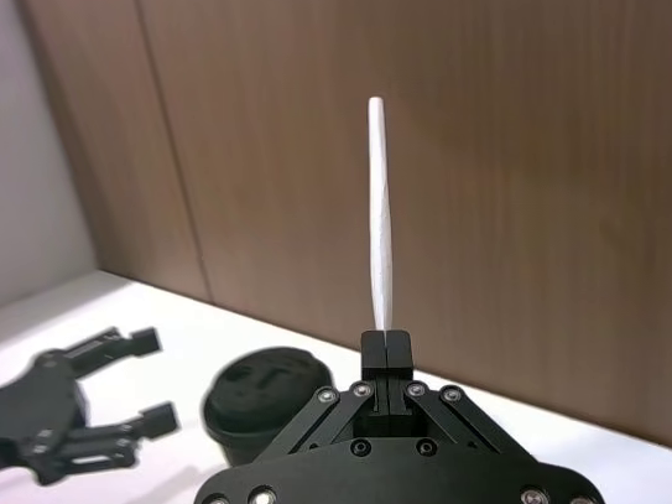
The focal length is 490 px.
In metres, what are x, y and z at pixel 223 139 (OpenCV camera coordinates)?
(-0.115, -0.116, 0.499)

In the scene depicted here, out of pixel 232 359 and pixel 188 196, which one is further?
pixel 188 196

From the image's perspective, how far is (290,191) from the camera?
46.7 centimetres

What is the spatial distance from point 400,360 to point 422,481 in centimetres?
5.2

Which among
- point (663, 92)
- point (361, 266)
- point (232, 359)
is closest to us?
point (663, 92)

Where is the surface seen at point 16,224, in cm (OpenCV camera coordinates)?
(-48.6, -4.2, 75.2)

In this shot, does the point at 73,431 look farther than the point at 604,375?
No

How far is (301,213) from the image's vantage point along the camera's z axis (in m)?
0.47

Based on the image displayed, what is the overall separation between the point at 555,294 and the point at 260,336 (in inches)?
12.38

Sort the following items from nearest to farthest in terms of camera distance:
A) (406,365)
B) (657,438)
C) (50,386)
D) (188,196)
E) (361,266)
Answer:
1. (406,365)
2. (50,386)
3. (657,438)
4. (361,266)
5. (188,196)

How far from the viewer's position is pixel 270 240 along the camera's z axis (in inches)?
20.42

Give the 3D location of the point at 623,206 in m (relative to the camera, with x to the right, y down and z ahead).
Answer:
(0.177, -0.028, 0.291)

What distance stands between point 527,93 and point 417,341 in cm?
24.3

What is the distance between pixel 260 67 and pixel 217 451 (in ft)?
1.06

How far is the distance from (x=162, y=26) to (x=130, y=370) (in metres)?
0.35

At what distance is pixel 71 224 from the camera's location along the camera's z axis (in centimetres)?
78.8

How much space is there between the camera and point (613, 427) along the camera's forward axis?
36.7 centimetres

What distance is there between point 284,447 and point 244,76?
38.6cm

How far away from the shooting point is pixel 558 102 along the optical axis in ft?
0.94

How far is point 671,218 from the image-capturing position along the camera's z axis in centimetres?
27.8

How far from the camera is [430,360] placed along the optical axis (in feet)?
1.49

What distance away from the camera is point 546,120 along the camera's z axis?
296 mm

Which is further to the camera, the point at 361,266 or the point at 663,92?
the point at 361,266
